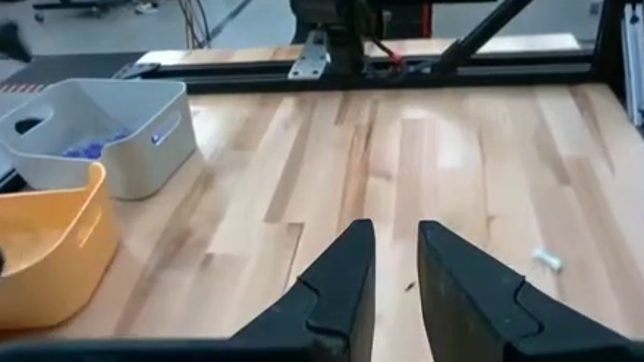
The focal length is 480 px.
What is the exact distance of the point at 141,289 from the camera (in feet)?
1.43

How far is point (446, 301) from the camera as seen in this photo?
0.08 meters

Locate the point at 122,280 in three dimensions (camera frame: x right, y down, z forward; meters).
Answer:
(-0.181, 0.090, 0.448)

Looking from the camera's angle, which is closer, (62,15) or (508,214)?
(508,214)

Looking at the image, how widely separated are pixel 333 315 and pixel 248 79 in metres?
0.69

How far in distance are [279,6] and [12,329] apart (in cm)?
349.7

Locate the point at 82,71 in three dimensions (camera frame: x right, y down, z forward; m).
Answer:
(-1.544, -0.717, 3.142)

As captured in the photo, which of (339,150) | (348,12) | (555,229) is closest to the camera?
(555,229)

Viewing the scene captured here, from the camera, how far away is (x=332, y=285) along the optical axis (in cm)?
7.4

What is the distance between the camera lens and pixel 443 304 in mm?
83

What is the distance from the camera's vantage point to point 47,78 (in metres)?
3.10

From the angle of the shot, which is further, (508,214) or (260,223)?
(260,223)

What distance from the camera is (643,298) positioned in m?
0.35

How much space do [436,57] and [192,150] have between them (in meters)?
0.37

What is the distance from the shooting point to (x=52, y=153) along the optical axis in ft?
2.05

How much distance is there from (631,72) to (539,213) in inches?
9.97

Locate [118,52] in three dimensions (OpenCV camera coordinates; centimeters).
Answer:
(-140.3, -89.5, 333.0)

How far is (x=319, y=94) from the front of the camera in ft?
2.26

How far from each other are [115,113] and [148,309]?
0.33m

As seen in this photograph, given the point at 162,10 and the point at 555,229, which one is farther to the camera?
the point at 162,10

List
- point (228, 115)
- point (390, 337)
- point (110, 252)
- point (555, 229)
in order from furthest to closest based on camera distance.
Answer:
point (228, 115) → point (110, 252) → point (555, 229) → point (390, 337)

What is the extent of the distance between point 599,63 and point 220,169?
50.7cm

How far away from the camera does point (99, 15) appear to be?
4.09 metres
